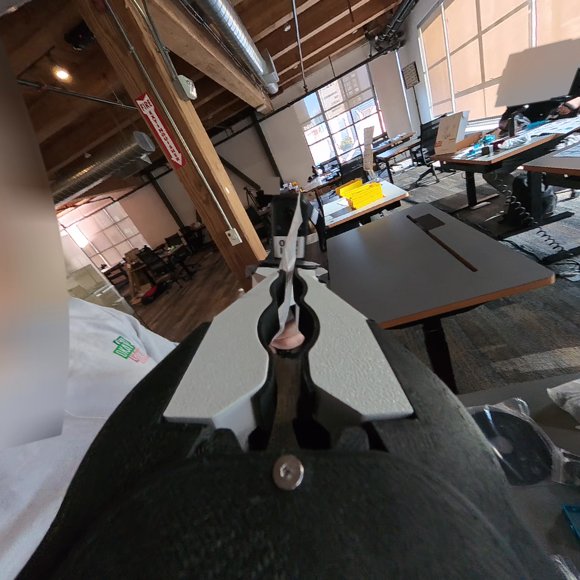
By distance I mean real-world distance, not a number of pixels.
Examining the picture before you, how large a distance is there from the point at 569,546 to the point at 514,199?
2438 millimetres

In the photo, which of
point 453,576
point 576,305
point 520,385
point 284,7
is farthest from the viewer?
point 284,7

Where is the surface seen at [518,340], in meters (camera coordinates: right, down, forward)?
(1.373, 0.303, 1.515)

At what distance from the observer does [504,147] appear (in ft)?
6.91

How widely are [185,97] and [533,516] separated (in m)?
2.46

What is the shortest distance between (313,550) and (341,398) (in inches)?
1.24

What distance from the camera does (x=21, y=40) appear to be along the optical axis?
7.565 feet

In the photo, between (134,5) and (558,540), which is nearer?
(558,540)

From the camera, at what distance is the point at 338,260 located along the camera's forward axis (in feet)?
5.38

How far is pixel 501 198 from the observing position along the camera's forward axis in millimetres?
3104

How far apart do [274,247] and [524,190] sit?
300.2cm

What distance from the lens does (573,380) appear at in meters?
0.61

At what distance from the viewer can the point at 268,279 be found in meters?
0.12

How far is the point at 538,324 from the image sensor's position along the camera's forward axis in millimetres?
1541

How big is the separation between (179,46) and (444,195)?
3918 millimetres

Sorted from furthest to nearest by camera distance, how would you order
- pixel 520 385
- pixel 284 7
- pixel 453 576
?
pixel 284 7 > pixel 520 385 > pixel 453 576

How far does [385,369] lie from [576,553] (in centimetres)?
67.9

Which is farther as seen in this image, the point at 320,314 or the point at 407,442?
the point at 320,314

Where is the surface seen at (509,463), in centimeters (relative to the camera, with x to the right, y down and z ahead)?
(46.1, 36.6, 52.8)

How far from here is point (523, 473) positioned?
506 mm

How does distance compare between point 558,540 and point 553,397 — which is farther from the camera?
point 553,397

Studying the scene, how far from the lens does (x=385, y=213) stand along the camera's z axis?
3.83 m

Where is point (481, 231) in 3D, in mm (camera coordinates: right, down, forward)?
(2028, -611, 2689)
